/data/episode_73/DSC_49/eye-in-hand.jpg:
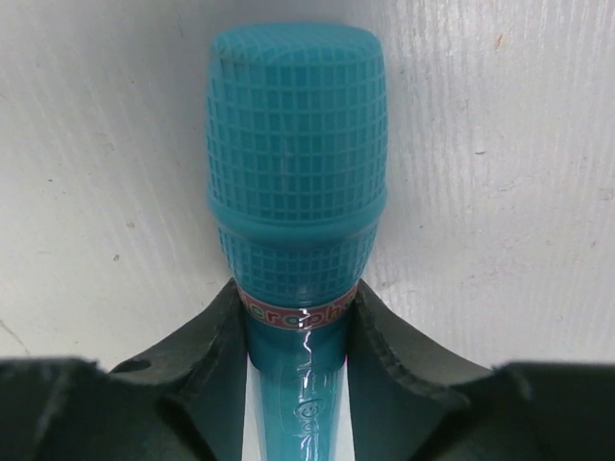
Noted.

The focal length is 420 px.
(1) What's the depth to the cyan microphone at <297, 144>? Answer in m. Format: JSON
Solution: {"estimate_m": 0.078}
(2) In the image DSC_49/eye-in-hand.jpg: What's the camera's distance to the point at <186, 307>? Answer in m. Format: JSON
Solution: {"estimate_m": 0.165}
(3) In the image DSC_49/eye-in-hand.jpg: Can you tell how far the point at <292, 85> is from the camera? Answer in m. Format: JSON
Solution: {"estimate_m": 0.074}
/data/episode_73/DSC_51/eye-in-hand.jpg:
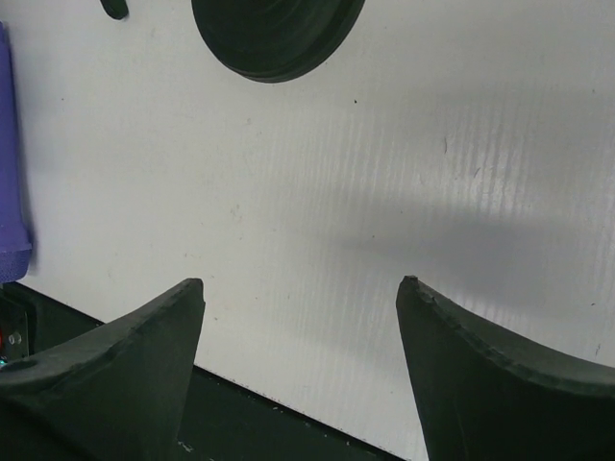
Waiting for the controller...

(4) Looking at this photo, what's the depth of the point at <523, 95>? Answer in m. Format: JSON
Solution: {"estimate_m": 0.180}
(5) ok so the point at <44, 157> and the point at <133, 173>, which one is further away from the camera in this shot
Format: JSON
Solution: {"estimate": "point at <44, 157>"}
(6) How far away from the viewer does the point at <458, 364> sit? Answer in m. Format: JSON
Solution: {"estimate_m": 0.092}
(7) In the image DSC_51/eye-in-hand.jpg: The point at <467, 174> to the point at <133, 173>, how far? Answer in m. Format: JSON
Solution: {"estimate_m": 0.236}
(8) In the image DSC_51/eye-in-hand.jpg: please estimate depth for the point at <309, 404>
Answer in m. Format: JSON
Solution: {"estimate_m": 0.254}
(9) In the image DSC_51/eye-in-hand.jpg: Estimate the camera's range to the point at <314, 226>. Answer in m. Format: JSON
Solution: {"estimate_m": 0.239}
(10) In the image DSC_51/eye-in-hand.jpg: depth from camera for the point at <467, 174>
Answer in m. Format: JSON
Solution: {"estimate_m": 0.195}
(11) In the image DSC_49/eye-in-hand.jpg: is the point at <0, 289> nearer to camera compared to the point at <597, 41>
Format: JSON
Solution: {"estimate": false}
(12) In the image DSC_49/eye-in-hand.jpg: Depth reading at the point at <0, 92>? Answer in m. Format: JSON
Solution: {"estimate_m": 0.124}
